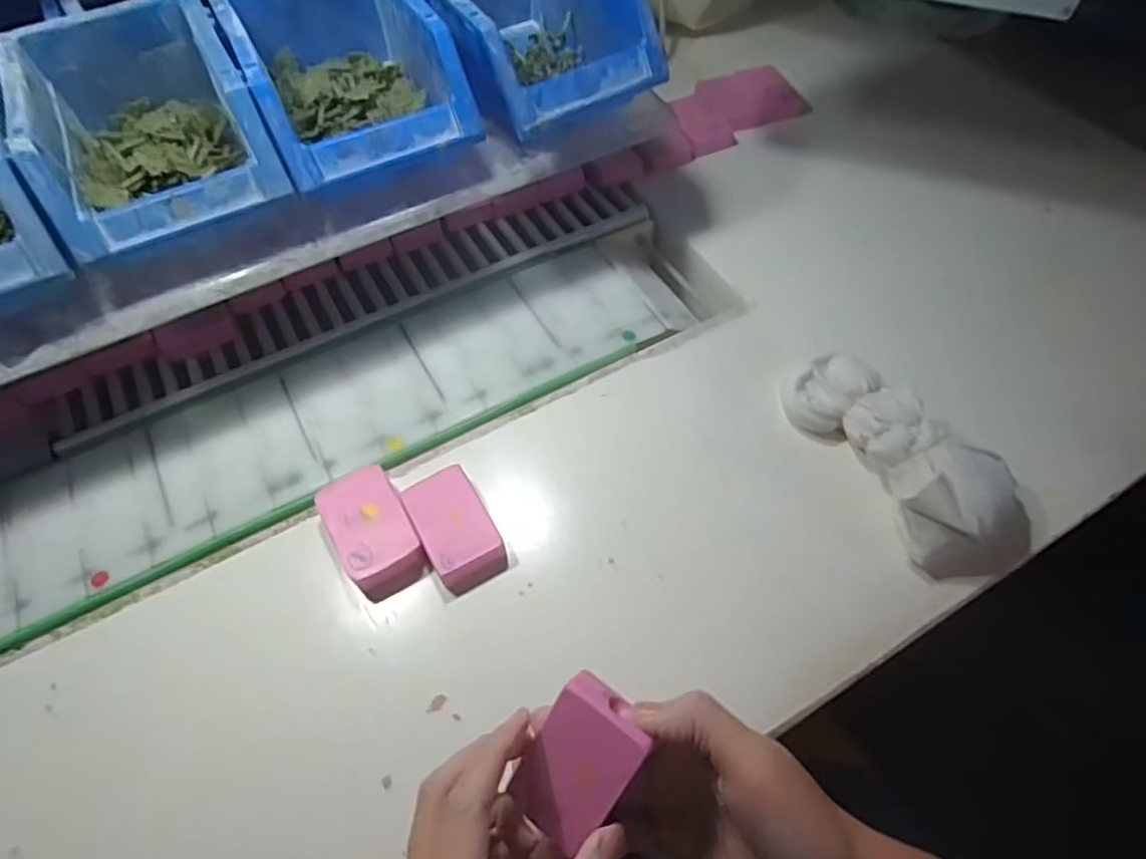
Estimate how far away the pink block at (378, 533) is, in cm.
40.8
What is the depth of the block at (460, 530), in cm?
40.8
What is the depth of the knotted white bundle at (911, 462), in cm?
42.1
